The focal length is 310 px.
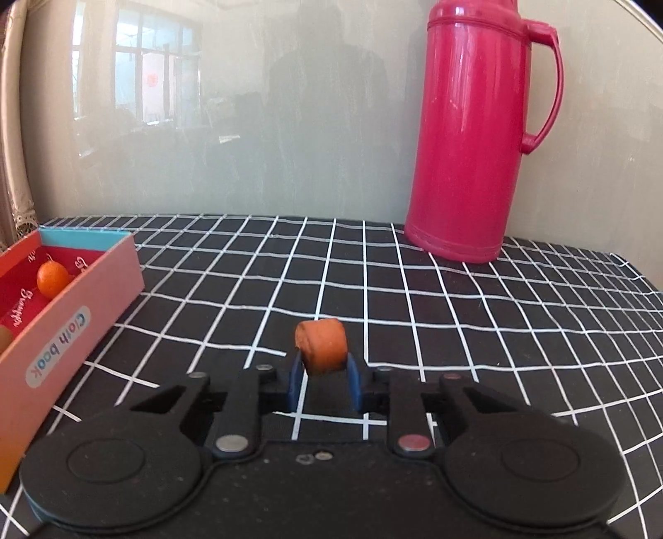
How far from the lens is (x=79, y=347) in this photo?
170 mm

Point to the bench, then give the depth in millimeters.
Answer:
[456,315], 252 millimeters

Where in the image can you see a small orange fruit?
[321, 346]

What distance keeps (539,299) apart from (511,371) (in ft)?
0.432

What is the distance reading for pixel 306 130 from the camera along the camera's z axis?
15.57 inches

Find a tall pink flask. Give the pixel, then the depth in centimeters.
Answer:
[477,133], 27.2 centimeters

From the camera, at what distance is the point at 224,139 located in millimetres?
408

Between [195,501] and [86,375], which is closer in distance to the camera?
[195,501]

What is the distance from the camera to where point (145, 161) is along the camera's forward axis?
42.8cm

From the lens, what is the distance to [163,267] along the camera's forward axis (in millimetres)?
299

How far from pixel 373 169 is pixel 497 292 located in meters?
0.240

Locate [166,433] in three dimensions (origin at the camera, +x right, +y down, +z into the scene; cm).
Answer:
(-3.4, 3.3, 5.5)

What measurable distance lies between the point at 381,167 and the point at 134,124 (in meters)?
0.411

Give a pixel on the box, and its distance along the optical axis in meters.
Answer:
(79,307), 0.170 meters

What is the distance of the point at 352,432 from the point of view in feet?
0.520

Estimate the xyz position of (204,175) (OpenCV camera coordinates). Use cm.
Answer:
(-18.9, -16.6, 43.8)

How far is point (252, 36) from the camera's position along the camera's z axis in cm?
32.4

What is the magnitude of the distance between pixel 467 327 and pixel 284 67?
0.393m

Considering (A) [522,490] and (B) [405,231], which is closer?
(A) [522,490]

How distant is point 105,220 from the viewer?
16.31 inches

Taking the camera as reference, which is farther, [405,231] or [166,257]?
[405,231]
